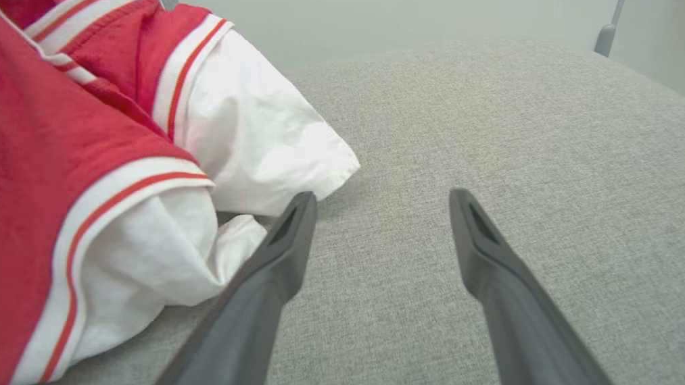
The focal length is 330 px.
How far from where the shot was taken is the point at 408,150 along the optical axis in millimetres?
253

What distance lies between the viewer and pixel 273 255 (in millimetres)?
83

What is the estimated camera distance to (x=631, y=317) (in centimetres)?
15.2

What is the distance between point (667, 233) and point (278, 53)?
70.2cm

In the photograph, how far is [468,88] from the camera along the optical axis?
316 millimetres

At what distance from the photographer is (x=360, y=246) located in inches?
7.86

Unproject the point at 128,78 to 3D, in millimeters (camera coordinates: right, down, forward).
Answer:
(-113, -61, 179)

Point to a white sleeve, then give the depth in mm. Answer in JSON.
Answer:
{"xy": [255, 128], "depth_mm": 194}

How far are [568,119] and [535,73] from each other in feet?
0.299

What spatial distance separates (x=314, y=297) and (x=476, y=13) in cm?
74.7

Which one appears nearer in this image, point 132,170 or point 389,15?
point 132,170

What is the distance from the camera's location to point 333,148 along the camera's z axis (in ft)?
0.674

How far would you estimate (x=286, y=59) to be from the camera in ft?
2.346

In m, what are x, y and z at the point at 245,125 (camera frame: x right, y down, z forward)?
(-0.055, -0.038, 0.191)

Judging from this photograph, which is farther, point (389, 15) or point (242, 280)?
point (389, 15)

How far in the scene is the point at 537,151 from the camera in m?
0.236

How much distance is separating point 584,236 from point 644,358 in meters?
0.066

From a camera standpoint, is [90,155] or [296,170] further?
[296,170]
